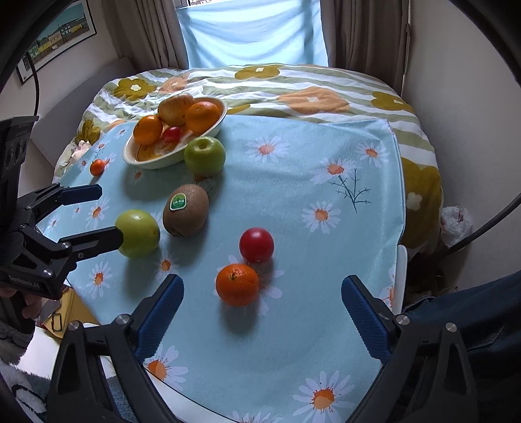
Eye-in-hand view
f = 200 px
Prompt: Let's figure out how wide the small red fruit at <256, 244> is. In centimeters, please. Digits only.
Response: 3.0

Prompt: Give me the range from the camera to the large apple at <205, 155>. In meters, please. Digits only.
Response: 0.214

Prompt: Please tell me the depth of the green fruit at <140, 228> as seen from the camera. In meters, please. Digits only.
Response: 0.172

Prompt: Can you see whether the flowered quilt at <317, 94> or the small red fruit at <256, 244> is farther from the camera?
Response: flowered quilt

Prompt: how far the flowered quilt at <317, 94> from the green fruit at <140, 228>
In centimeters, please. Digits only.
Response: 80.6

